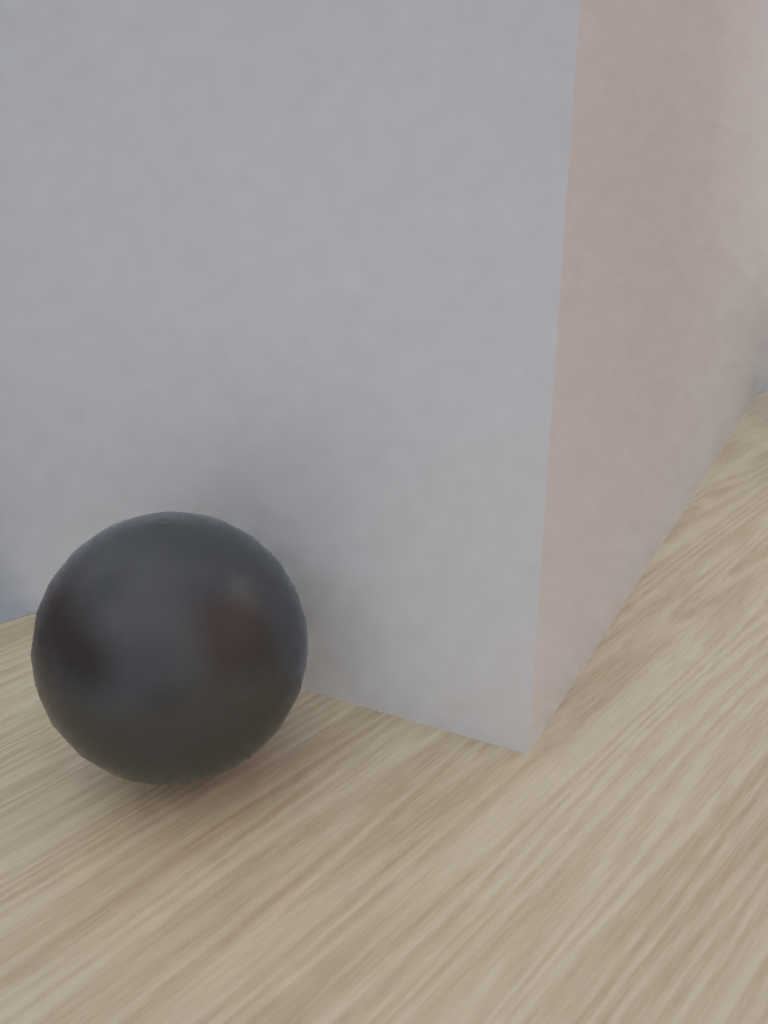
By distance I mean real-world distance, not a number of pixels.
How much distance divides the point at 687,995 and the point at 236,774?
10.0 centimetres

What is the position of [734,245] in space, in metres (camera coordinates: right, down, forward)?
(0.125, -0.095, 0.362)

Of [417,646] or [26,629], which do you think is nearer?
[417,646]

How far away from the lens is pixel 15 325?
255 millimetres

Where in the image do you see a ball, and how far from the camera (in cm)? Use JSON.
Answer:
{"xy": [169, 648], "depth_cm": 18.7}

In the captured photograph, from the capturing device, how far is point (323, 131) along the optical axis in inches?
7.84

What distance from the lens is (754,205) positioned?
15.31 inches

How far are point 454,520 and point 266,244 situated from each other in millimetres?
70

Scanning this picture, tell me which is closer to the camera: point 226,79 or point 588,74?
point 588,74

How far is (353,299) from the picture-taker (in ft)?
0.684

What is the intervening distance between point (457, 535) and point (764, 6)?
9.17 inches

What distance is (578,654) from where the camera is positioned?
254 mm

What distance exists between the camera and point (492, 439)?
8.06 inches

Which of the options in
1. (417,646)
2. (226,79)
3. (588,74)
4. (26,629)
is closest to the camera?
(588,74)

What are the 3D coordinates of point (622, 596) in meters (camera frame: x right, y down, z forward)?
(0.069, 0.024, 0.291)

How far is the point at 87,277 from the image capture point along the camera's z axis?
0.783 ft

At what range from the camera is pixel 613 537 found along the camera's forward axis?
26.7 cm

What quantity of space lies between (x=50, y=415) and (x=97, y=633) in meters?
0.092
